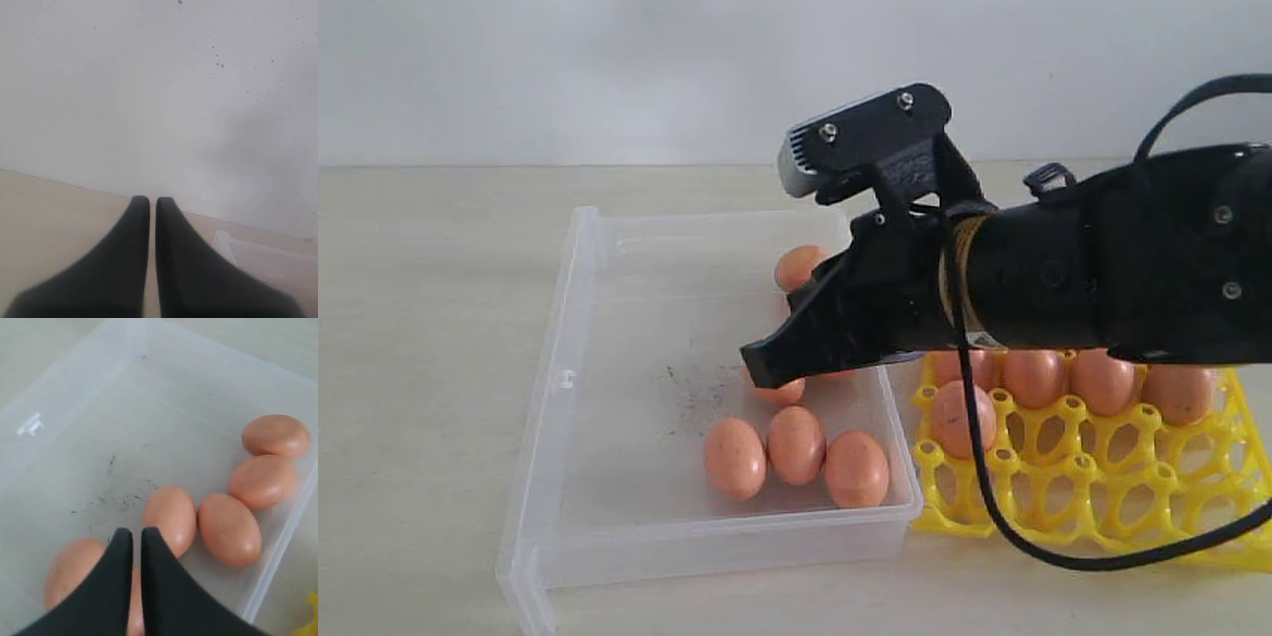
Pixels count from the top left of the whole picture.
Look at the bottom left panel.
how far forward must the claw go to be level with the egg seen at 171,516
11.2cm
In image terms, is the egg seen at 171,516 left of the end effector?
nope
